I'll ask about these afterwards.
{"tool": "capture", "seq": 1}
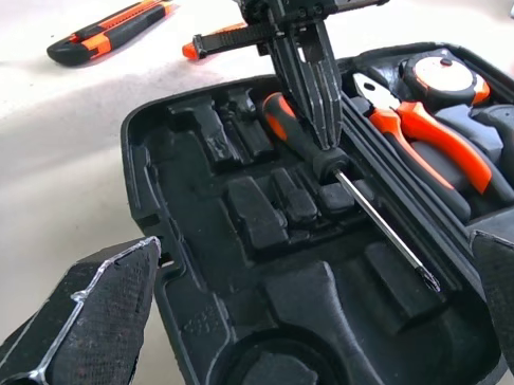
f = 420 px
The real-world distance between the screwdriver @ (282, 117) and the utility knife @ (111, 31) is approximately 21.3 centimetres.
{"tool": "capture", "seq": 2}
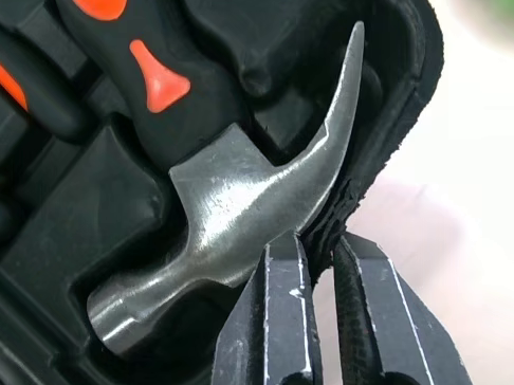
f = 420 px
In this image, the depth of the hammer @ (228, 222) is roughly 10.4 centimetres.
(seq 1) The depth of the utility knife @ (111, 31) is 39.5 centimetres.
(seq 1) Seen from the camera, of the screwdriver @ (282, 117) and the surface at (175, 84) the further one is the surface at (175, 84).
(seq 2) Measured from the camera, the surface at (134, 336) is 10.9 centimetres away.
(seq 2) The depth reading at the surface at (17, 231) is 13.5 centimetres.
